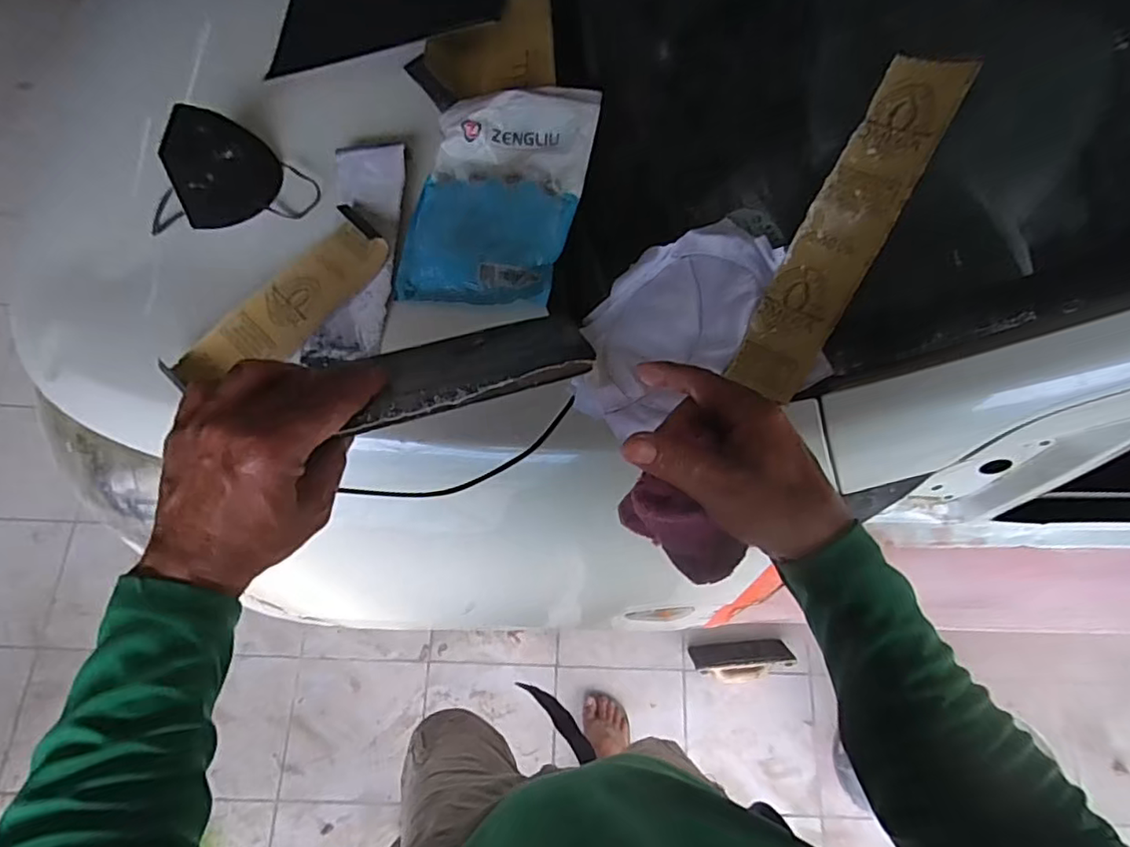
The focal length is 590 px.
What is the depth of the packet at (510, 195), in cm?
55.5
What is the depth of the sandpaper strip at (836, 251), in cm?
48.1
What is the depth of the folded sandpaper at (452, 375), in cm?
40.3
